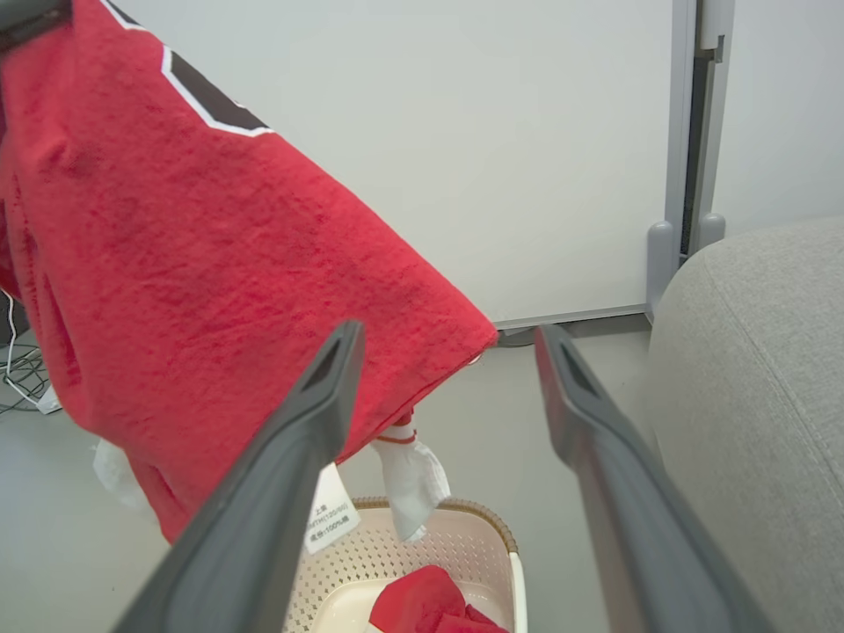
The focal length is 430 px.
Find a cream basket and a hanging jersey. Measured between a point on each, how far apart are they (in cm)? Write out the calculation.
Cream basket: at (474, 544), depth ≈ 47.0 cm
Hanging jersey: at (185, 264), depth ≈ 14.4 cm
Difference in the image plane ≈ 29.7 cm
Depth difference = 47.0 - 14.4 = 32.6 cm
Distance = √(difference in the image plane² + depth difference²) = √(29.7² + 32.6²) = 44.1 cm
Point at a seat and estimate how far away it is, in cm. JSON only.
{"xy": [843, 395], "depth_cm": 25.0}
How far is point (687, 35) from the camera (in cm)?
55.5
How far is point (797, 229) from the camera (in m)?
0.407
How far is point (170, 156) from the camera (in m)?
0.138
